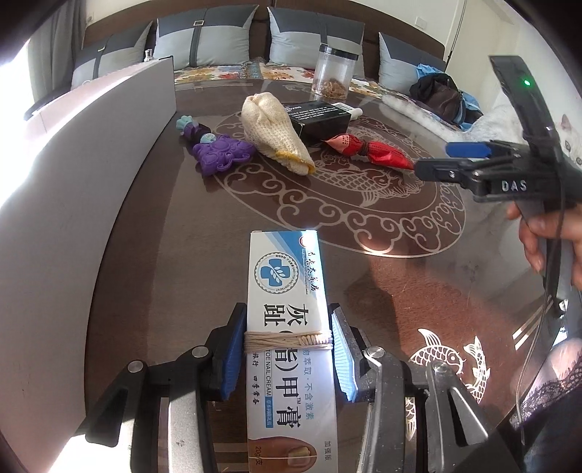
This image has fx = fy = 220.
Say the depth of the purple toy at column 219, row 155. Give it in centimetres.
Roughly 18.5 cm.

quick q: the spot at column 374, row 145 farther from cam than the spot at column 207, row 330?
yes

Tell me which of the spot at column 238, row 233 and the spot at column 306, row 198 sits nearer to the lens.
The spot at column 238, row 233 sits closer.

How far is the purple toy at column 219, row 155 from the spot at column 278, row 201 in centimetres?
Straight line: 7.1 cm.

